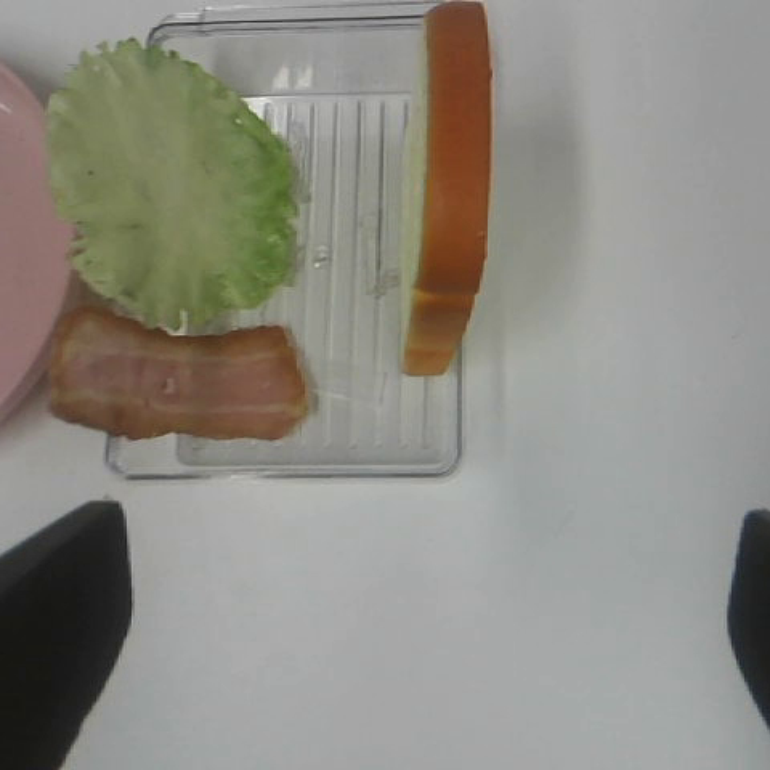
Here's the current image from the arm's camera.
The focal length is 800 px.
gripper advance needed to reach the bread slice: 12.2 cm
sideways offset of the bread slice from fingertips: Right: 0.6 cm
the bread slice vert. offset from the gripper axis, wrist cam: Up: 5.4 cm
